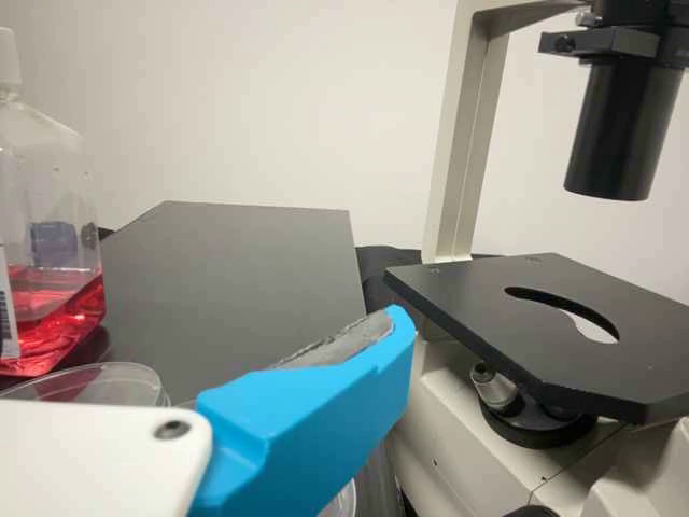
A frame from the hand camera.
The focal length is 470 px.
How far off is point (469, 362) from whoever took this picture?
Roughly 0.361 m.
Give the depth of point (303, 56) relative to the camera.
0.848 m from the camera.
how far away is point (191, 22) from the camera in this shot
It's 0.849 m away.
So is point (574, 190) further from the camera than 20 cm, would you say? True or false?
True.
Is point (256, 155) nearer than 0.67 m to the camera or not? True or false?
False.
